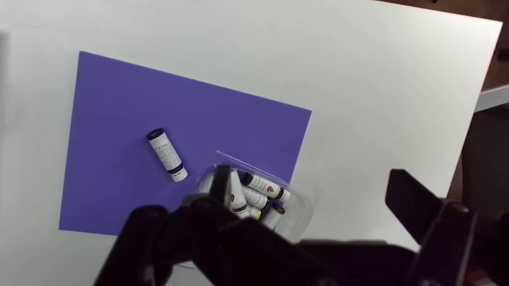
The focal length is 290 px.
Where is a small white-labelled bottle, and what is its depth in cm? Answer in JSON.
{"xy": [161, 145], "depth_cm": 39.4}
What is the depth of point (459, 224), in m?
0.10
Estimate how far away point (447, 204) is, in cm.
11.8
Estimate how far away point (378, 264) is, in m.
0.09
